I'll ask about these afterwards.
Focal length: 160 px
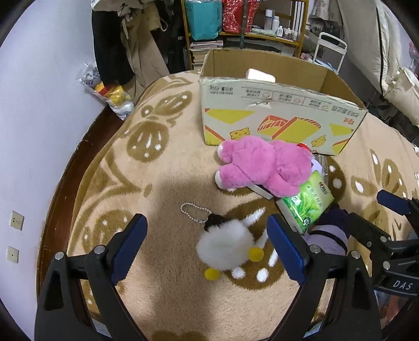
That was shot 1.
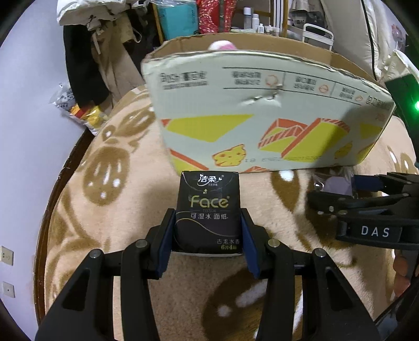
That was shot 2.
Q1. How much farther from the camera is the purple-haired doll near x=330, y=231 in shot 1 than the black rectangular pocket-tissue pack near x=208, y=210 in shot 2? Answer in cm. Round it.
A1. 3 centimetres

